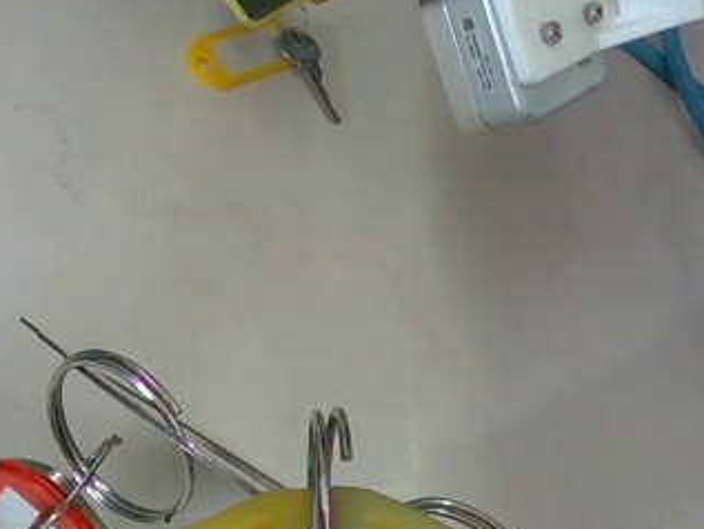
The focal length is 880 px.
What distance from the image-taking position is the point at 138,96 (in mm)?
285

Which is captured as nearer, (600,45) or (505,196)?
(600,45)

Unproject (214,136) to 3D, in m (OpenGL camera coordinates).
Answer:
(-0.046, 0.043, -0.291)

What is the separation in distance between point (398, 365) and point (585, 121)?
0.164 m

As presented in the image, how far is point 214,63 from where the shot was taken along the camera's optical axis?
0.303m

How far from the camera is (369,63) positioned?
34.0cm

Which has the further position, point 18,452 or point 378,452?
point 378,452

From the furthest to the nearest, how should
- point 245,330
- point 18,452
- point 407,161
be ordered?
point 407,161 → point 245,330 → point 18,452

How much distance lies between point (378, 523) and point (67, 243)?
7.44 inches

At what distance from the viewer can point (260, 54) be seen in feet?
1.035

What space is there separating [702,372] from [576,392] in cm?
6.5

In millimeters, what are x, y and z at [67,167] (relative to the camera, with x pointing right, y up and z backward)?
(-87, 29, -261)

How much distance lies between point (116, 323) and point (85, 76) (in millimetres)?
87

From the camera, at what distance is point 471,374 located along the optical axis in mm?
292

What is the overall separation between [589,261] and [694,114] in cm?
11.4

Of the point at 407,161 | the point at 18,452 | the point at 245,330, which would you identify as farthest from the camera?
the point at 407,161

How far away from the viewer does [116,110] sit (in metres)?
0.278

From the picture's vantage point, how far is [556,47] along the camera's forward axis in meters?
0.214

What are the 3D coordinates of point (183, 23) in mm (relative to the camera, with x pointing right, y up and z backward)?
(-61, 87, -308)

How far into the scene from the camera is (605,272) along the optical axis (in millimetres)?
343

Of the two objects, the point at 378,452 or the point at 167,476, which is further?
the point at 378,452

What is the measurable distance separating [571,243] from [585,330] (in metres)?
0.037

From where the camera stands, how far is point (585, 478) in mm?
292
